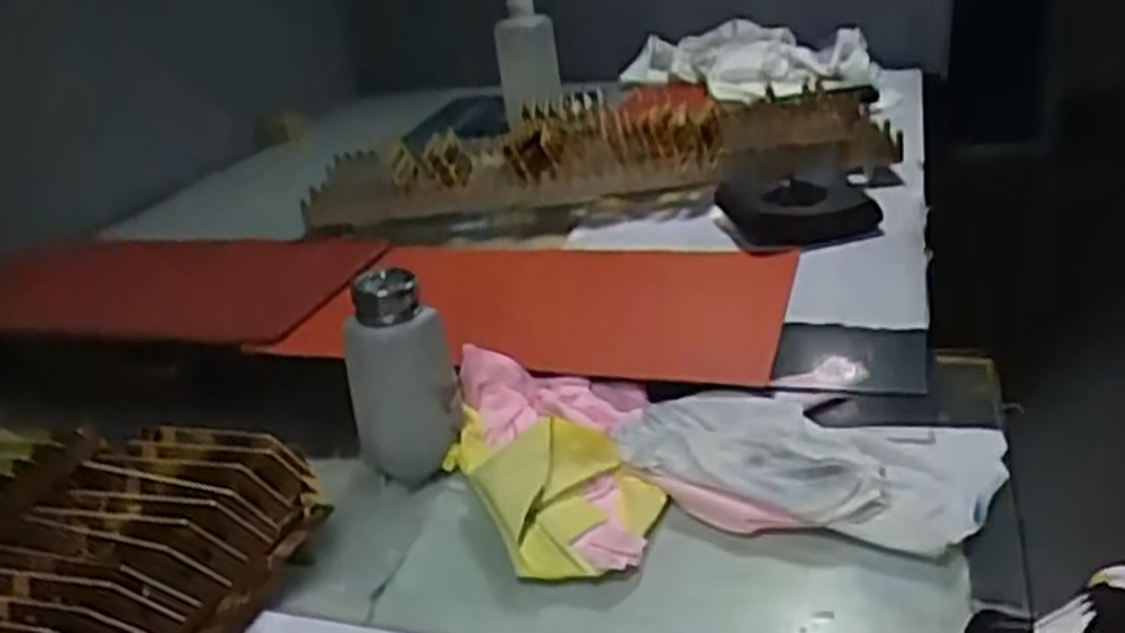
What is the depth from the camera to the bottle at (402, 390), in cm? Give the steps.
Opposite edges: (380, 269), (419, 485)
Actual span across the line of sight ≈ 13.5 cm
Span in pixels = √((419 - 380)² + (485 - 269)²) = 219 px
Focal length ≈ 970 px
Distance from the camera = focal length · actual span / span in pixels = 970 · 13.5 / 219 = 59.8 cm
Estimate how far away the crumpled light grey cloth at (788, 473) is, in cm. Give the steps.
Opposite edges: (614, 434), (993, 497)
Actual span across the line of sight ≈ 22.3 cm
Span in pixels = √((993 - 614)² + (497 - 434)²) = 384 px
Distance from the camera = focal length · actual span / span in pixels = 970 · 22.3 / 384 = 56.3 cm
